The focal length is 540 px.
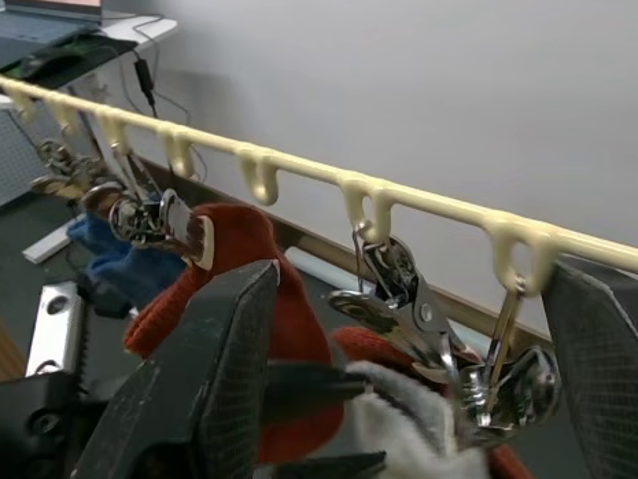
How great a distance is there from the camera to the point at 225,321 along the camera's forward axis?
0.257 ft

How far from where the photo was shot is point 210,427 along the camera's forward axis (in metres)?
0.066

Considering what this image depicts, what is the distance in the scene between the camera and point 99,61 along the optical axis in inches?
37.76

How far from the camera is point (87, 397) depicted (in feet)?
0.504

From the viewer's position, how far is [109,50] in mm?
977

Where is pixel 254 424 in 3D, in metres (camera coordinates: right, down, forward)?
(-0.010, 0.029, 0.085)

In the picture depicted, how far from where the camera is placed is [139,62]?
0.981m

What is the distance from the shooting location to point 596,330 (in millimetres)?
78

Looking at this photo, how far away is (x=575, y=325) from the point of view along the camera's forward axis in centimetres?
8.6

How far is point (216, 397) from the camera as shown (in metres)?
0.068
